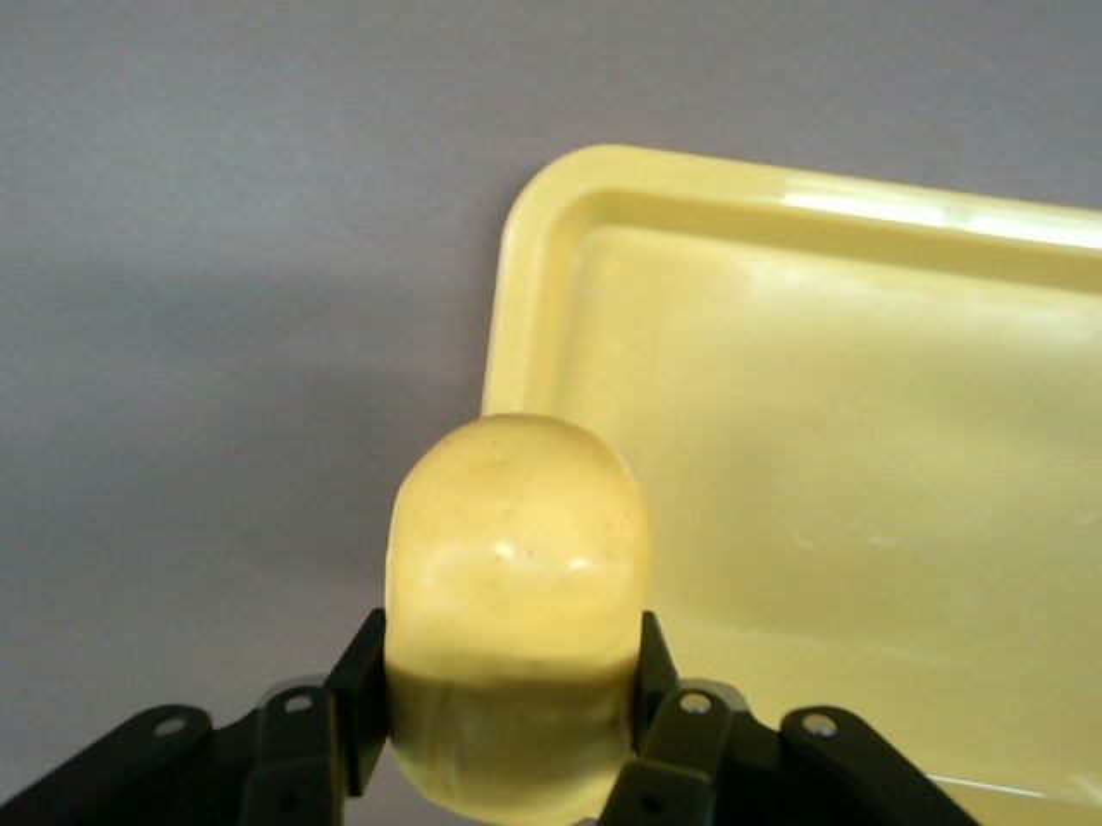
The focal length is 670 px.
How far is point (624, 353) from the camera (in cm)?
27.0
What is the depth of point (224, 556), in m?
0.302
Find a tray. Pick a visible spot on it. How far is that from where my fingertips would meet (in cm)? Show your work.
Where the fingertips would meet: pixel (514, 672), depth ≈ 16.4 cm
Tray: pixel (839, 374), depth ≈ 26.5 cm
Ahead = object depth − fingertip depth = 26.5 − 16.4 = 10.1 cm
Right of the fingertips ≈ 12.3 cm
Down from the fingertips ≈ -8.1 cm
Total distance = √(ahead² + right² + down²) = √(10.1² + 12.3² + (-8.1)²) = 17.9 cm
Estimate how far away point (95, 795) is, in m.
0.091
